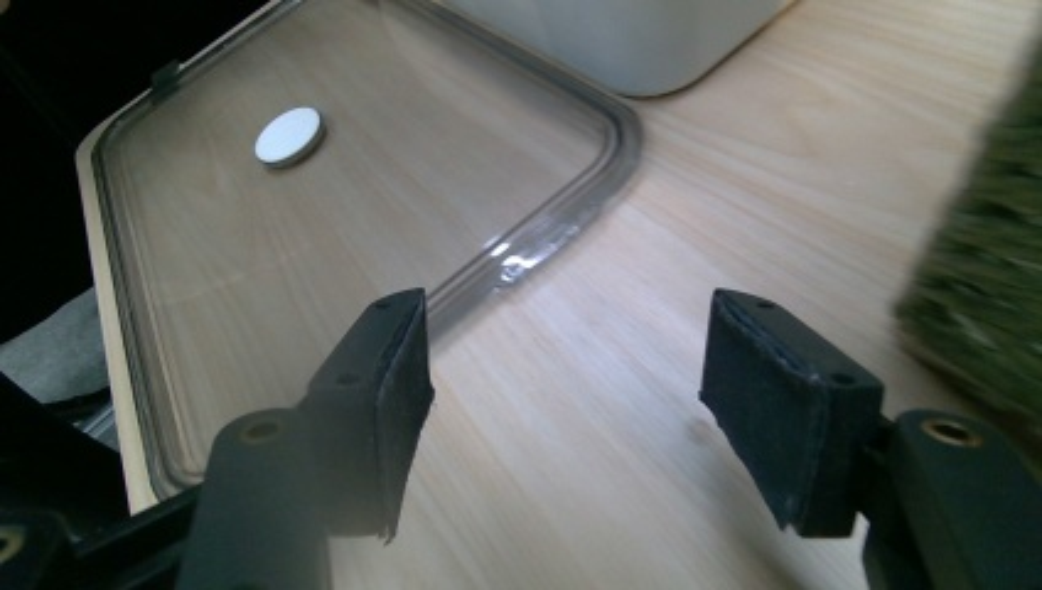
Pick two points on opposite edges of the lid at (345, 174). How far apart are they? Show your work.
Real size ≈ 20.6 cm
Opposite edges: (121, 313), (534, 59)
Apparent size = √((534 − 121)² + (313 − 59)²) = 485 px
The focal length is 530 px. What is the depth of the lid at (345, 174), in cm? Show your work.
Depth = focal length × real size ÷ apparent size = 530 × 20.6 ÷ 485 = 22.5 cm
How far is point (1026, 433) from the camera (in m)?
0.11
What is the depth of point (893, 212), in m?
0.14
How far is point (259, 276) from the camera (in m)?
0.21
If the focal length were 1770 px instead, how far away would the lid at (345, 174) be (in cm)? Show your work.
Depth = focal length × real size ÷ apparent size = 1770 × 20.6 ÷ 485 = 75.2 cm
